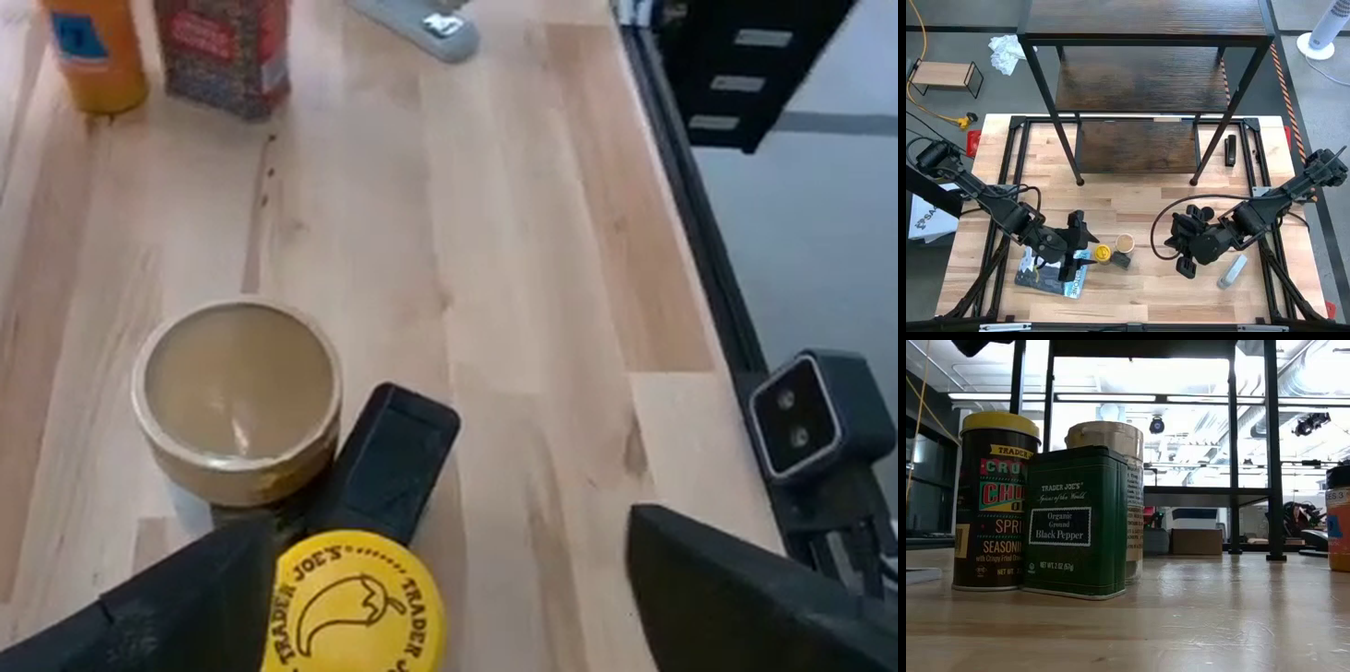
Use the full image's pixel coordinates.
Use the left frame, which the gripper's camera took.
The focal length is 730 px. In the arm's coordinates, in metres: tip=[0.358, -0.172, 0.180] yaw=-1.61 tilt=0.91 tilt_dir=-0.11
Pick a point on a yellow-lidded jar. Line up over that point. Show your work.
Yellow-lidded jar: pixel (350, 637)
Spot straight below the gripper: (398, 660)
Offset right in the image ≈ -0.011 m
Offset up in the image ≈ 0.006 m
Image right, in the arm's axes = (cos(yaw), sin(yaw)) = (cos(-1.61), sin(-1.61)) = (-0.039, -0.999)
Image up, in the arm's axes = (-sin(yaw), cos(yaw)) = (0.999, -0.039)
Move = offset right × image right + offset up × image up = -0.011 × (-0.039, -0.999) + 0.006 × (0.999, -0.039) = (0.006, 0.011) m
Target = tip + move = (0.358, -0.172) + (0.006, 0.011) = (0.364, -0.161) m
Distance to move = √(0.006² + 0.011²) = 0.013 m
Lined up before moving (within 0.02 m)? 0.013 < 0.02, so yes
